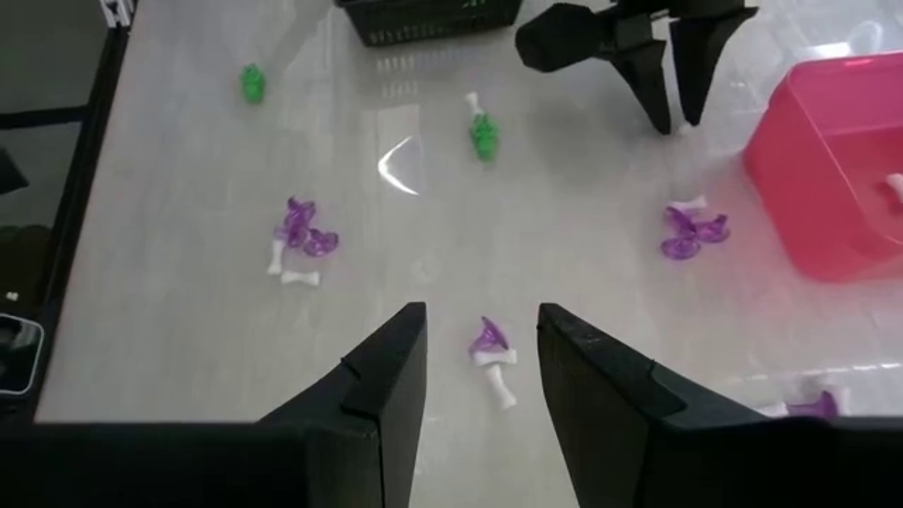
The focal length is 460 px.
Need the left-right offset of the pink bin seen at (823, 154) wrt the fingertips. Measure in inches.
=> 7.6 inches right
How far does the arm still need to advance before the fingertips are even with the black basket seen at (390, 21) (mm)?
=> 307 millimetres
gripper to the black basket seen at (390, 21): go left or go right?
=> Left
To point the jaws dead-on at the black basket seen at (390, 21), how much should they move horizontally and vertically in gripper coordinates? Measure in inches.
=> 2.3 inches left; 3.9 inches up
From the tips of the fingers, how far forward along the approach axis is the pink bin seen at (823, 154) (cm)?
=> 15.7 centimetres
